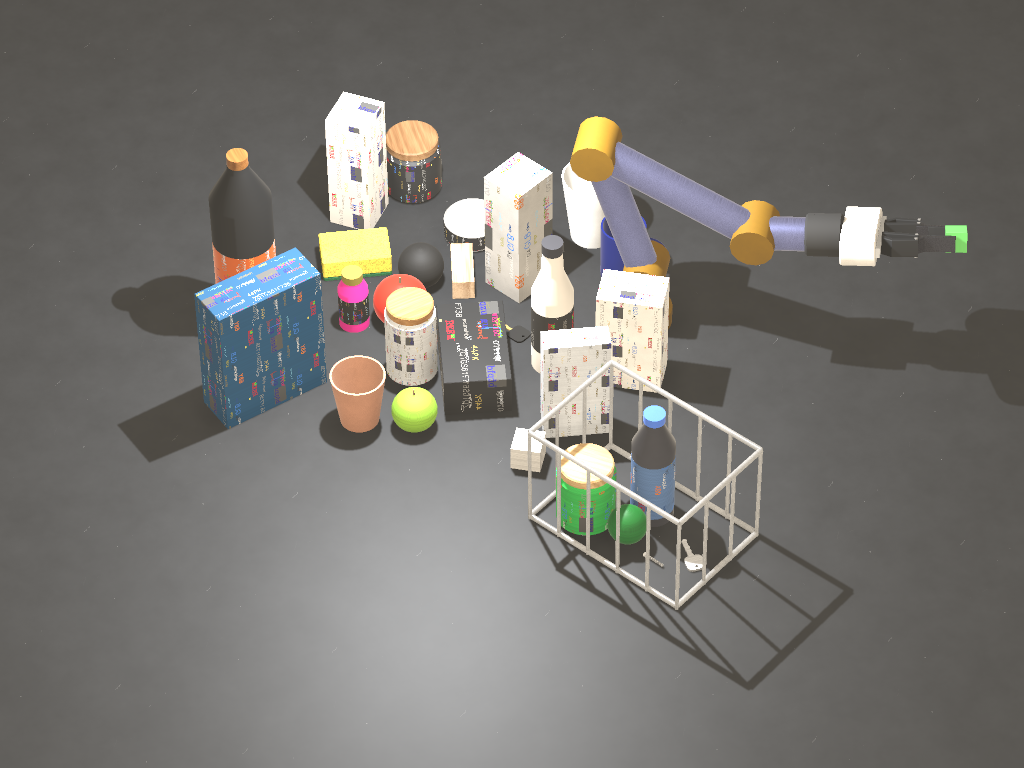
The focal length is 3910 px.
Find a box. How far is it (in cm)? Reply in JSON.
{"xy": [261, 337], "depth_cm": 537.7}
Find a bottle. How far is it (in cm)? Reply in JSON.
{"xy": [654, 464], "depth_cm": 523.1}
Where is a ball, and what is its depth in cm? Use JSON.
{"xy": [628, 524], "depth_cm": 525.8}
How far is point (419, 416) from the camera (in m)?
5.409
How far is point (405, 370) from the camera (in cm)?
548.4
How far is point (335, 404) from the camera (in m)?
5.488
